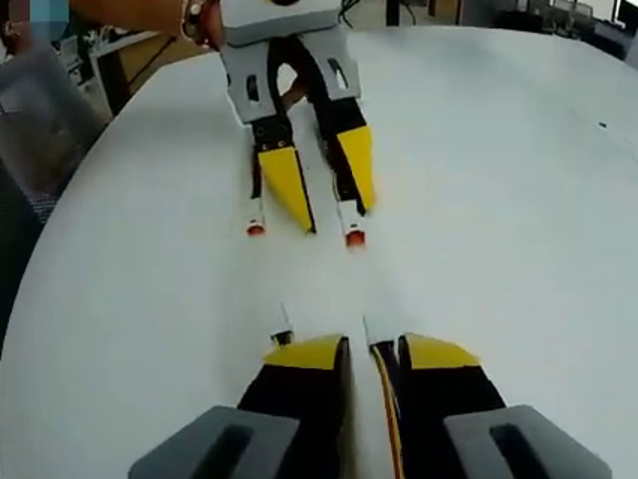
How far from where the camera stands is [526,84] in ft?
1.010

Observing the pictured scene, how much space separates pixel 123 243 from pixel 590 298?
287mm

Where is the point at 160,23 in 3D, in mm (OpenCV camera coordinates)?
(-160, -193, 220)

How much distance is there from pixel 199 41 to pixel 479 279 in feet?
0.932

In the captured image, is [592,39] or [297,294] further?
[592,39]

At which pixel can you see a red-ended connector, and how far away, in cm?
(354, 238), 16.8 cm

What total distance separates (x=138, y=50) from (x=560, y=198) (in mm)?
2036

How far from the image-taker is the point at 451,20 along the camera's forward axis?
3.664 metres

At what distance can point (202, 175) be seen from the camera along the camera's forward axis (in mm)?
231

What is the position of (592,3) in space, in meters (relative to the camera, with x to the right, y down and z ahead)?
(4.402, -3.794, 2.563)

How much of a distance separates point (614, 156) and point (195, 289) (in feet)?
1.176

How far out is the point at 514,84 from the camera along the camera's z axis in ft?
1.013

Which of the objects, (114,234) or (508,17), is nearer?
(114,234)

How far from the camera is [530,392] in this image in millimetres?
100

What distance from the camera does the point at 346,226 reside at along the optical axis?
6.85 inches

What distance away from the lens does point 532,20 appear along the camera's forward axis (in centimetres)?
303.1

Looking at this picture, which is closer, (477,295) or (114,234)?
(477,295)

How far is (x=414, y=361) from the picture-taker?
92 millimetres
